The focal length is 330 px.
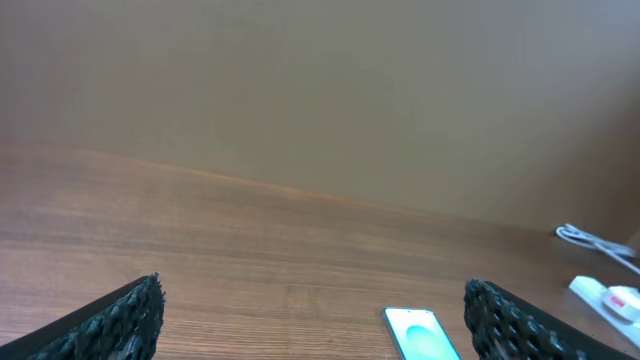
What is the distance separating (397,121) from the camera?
2.091 feet

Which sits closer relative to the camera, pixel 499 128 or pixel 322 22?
pixel 322 22

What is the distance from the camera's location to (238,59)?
544 millimetres

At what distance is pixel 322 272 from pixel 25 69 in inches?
21.93

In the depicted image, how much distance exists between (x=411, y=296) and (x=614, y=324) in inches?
14.06

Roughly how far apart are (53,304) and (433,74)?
636mm

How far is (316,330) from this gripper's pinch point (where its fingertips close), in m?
0.284

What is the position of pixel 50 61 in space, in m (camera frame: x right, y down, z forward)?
(-0.424, -0.188, 0.503)

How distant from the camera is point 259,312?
34.9cm

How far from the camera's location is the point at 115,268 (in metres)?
0.350

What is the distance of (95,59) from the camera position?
0.511m

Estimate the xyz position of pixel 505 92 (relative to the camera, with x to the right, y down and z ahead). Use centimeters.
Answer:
(37.1, -17.8, 64.6)

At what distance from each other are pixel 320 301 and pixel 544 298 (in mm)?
404

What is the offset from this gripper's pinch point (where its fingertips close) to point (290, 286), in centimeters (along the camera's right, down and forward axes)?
(-3.6, 9.6, 30.4)

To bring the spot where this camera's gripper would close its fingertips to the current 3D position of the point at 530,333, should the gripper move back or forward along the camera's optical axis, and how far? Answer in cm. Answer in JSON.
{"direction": "back", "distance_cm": 2.6}

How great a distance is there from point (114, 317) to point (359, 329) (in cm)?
33.5

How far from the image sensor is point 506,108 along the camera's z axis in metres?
0.661

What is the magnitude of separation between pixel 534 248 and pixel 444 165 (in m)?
0.281

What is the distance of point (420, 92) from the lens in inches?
24.36

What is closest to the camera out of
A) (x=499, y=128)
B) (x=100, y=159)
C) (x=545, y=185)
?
(x=100, y=159)

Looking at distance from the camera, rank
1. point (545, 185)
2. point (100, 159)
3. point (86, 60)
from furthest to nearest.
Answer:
point (545, 185), point (100, 159), point (86, 60)

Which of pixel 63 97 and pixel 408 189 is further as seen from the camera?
pixel 408 189

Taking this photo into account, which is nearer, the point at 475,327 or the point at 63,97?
the point at 475,327

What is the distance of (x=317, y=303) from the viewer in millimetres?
385

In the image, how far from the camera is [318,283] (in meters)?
0.419

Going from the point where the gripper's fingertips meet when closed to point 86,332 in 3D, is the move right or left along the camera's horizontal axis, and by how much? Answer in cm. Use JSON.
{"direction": "left", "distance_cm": 4.8}

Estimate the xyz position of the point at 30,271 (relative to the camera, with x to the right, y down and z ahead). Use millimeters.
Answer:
(-287, 90, 318)
